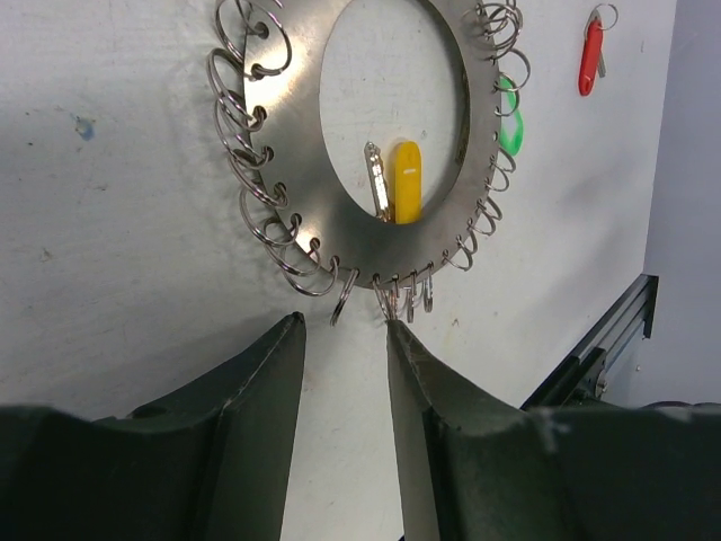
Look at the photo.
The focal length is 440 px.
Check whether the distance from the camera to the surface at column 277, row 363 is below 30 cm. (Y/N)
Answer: Y
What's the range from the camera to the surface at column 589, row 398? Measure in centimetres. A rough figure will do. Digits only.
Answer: 41
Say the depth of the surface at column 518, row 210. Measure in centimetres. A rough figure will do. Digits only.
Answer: 27
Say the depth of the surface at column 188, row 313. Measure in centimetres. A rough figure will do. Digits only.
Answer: 13
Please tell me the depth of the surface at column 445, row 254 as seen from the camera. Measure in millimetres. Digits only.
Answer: 204
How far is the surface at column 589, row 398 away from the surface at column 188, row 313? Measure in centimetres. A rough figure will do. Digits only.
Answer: 41
